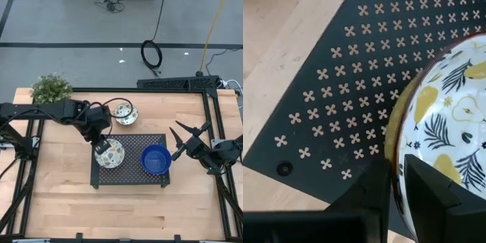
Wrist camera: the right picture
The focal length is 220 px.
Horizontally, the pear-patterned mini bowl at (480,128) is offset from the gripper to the right.
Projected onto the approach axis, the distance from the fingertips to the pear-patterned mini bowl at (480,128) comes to 4.6 cm.
